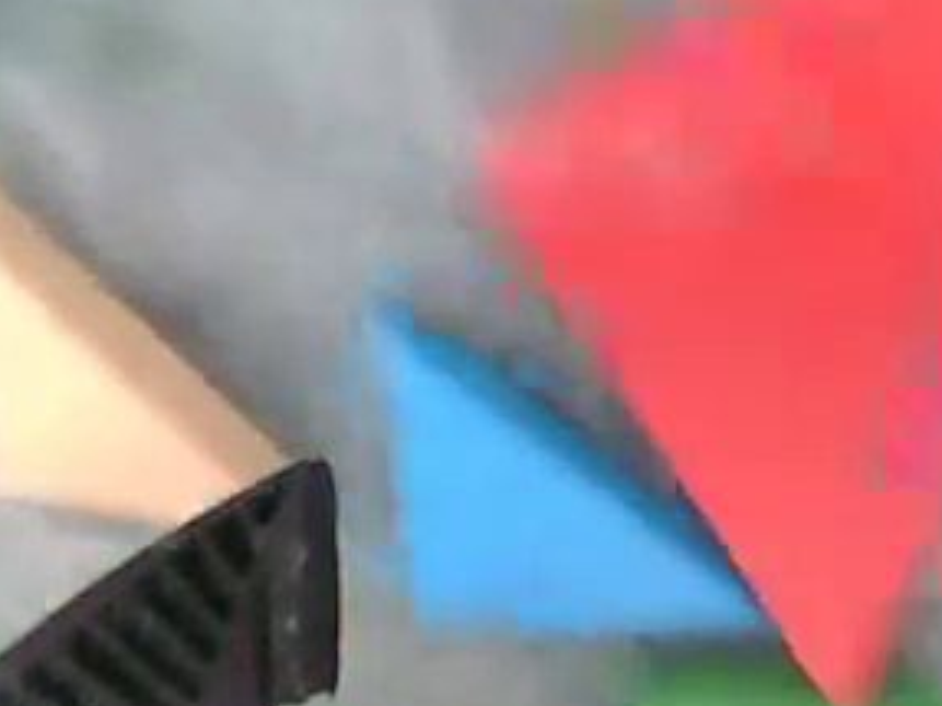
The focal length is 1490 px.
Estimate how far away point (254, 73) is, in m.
0.134
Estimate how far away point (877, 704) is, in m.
0.157
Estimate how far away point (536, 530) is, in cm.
14.4
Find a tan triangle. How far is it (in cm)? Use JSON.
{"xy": [73, 412], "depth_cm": 13.9}
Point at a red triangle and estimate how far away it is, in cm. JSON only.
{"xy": [802, 208], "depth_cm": 13.1}
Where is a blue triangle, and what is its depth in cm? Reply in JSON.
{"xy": [533, 536], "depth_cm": 14.4}
